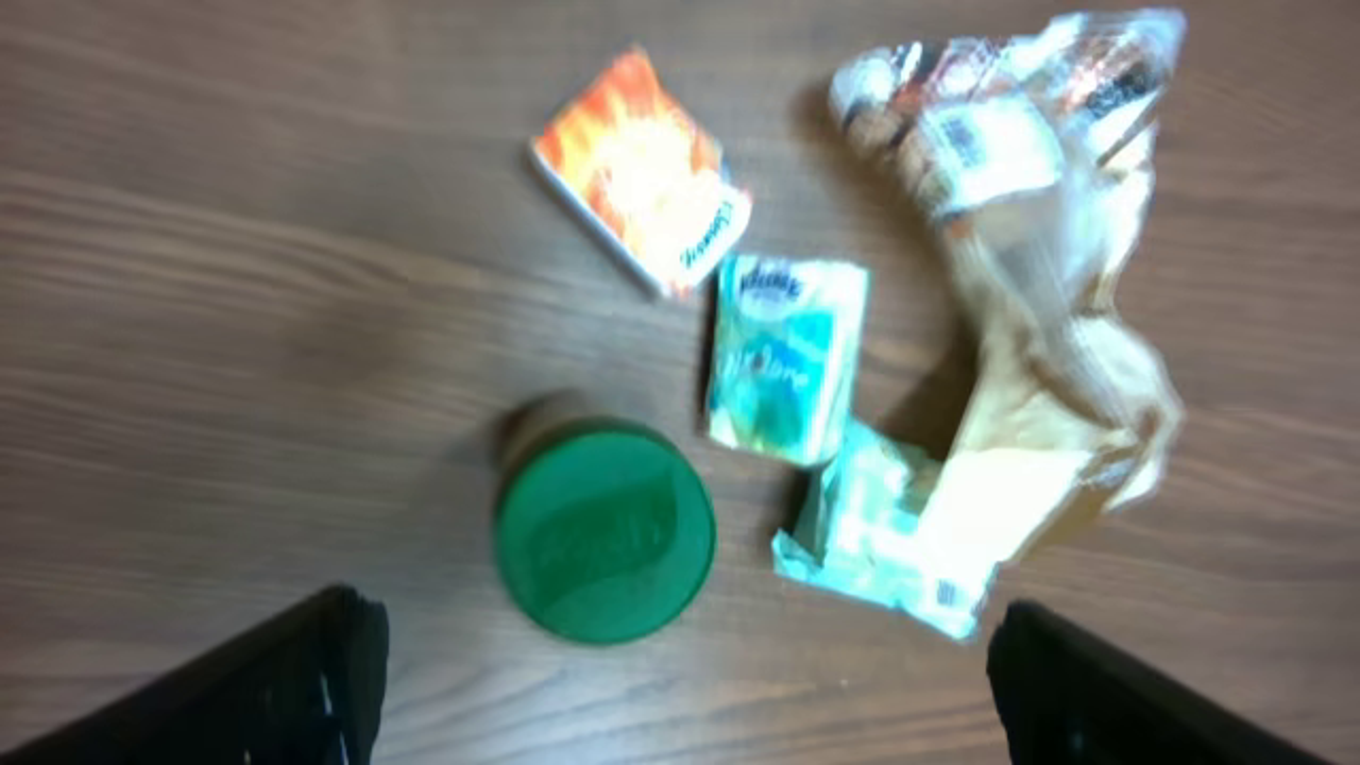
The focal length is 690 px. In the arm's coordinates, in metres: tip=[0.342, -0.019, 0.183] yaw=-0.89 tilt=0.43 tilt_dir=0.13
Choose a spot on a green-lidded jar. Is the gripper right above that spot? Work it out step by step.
Green-lidded jar: pixel (606, 530)
Going straight down, the gripper lands at: (592, 466)
Gap right in the image ~ 0.004 m
Gap up in the image ~ -0.019 m
Image right, in the arm's axes = (cos(yaw), sin(yaw)) = (cos(-0.89), sin(-0.89)) = (0.629, -0.777)
Image up, in the arm's axes = (-sin(yaw), cos(yaw)) = (0.777, 0.629)
Move = gap right * image right + gap up * image up = 0.004 * (0.629, -0.777) + (-0.019) * (0.777, 0.629) = (-0.012, -0.015) m
Goal = tip + move = (0.342, -0.019) + (-0.012, -0.015) = (0.330, -0.034) m
Distance to move = sqrt((-0.012)**2 + (-0.015)**2) = 0.019 m
Lined up (within 0.02 m)? 0.019 < 0.02, so yes
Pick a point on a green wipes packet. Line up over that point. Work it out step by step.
Green wipes packet: pixel (791, 300)
Going straight down, the gripper lands at: (592, 466)
Gap right in the image ~ 0.077 m
Gap up in the image ~ 0.050 m
Image right, in the arm's axes = (cos(yaw), sin(yaw)) = (cos(-0.89), sin(-0.89)) = (0.629, -0.777)
Image up, in the arm's axes = (-sin(yaw), cos(yaw)) = (0.777, 0.629)
Move = gap right * image right + gap up * image up = 0.077 * (0.629, -0.777) + 0.050 * (0.777, 0.629) = (0.087, -0.028) m
Goal = tip + move = (0.342, -0.019) + (0.087, -0.028) = (0.429, -0.047) m
Distance to move = sqrt(0.087**2 + (-0.028)**2) = 0.091 m
Lined up already (within 0.02 m)? 0.091 >= 0.02, so no
